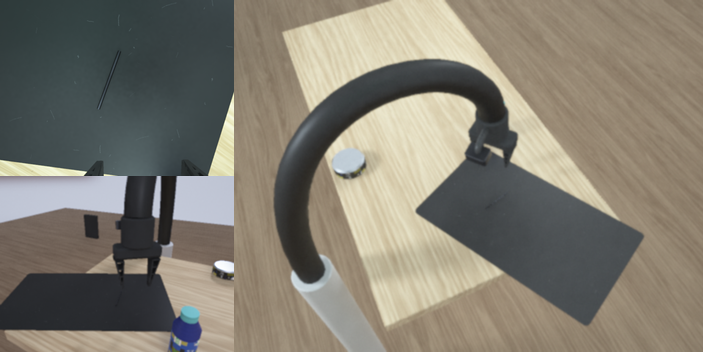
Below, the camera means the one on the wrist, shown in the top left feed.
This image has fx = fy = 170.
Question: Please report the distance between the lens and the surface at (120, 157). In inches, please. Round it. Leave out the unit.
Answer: 9

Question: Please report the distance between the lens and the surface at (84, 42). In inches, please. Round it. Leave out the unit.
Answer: 7

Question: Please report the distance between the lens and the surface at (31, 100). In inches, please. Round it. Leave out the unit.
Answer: 8

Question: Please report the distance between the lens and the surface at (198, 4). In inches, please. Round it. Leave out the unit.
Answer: 7

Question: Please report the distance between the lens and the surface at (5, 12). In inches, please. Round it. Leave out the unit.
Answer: 7

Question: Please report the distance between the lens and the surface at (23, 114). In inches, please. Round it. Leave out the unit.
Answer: 8

